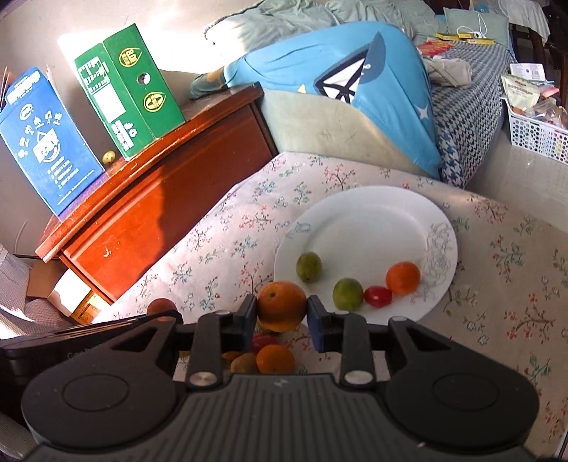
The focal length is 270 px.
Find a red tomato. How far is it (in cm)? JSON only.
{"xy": [377, 295], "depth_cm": 22.4}
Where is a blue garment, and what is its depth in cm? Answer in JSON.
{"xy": [337, 71], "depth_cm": 30.1}
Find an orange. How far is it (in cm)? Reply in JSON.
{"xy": [403, 273], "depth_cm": 21.6}
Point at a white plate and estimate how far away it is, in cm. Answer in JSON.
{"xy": [373, 220], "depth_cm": 30.7}
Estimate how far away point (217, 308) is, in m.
0.313
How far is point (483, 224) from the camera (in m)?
0.236
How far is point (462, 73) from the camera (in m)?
0.412
